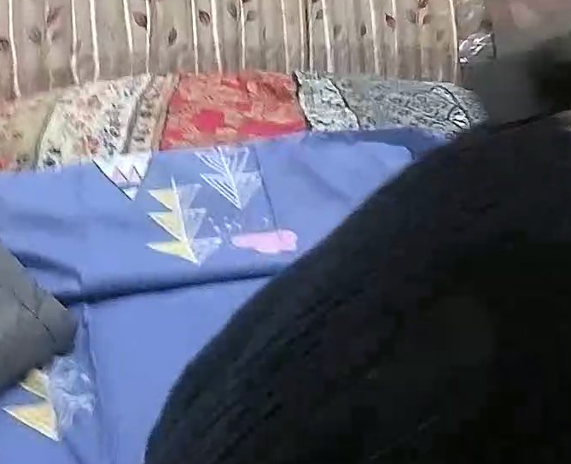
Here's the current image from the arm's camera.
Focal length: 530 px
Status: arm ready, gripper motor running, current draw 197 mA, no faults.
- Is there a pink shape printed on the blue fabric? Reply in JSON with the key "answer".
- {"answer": "yes"}
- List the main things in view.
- blue printed fabric, patchwork cloth, leaf-patterned curtain, large black fabric item, grey item
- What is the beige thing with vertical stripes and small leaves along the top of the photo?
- a patterned curtain
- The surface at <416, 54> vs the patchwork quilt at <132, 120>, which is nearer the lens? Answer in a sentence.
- Between the surface at <416, 54> and the patchwork quilt at <132, 120>, the one closer to the camera is the patchwork quilt at <132, 120>.
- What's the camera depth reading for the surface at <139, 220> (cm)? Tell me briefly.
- The surface at <139, 220> is at a depth of 67.1 cm.
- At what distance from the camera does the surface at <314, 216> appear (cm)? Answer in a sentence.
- The range from the camera to the surface at <314, 216> is 72.5 cm.
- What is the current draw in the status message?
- 197 mA
